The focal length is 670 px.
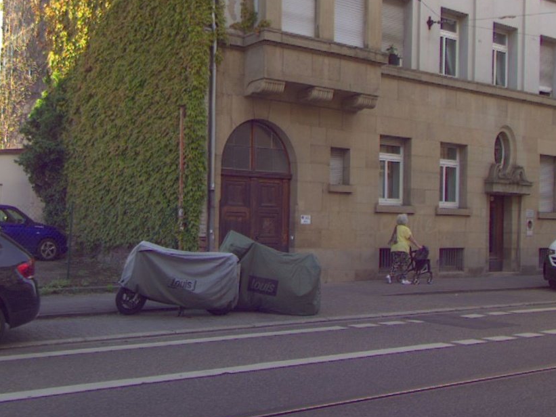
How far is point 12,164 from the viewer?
2206 centimetres

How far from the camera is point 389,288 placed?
15.2 metres

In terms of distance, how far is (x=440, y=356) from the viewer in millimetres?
8042

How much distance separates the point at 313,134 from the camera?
16484mm

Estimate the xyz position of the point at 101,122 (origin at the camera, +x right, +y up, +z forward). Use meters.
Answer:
(-4.73, 2.22, 17.41)

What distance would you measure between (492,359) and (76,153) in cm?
1392

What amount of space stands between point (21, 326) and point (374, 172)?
472 inches

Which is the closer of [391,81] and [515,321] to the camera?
[515,321]

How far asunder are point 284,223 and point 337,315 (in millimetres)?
5044

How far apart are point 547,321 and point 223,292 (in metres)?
5.23

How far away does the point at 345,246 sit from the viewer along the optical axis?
56.4 feet

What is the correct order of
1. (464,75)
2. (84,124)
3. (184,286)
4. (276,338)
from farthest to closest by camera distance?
(464,75) > (84,124) > (184,286) > (276,338)

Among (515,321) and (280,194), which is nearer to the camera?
(515,321)

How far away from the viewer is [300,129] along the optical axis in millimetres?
16191

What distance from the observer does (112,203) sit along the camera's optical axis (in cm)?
1689

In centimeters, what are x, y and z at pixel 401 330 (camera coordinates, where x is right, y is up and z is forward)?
(174, -169, 1006)

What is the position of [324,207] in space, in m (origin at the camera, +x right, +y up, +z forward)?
(1.08, 0.02, 16.74)

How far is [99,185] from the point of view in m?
17.3

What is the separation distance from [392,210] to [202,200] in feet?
17.7

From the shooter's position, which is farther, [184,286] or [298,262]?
[298,262]

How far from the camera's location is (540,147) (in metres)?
22.7

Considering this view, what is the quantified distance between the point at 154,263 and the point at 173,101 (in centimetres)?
512

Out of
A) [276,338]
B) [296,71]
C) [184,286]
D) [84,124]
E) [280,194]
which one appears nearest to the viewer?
[276,338]
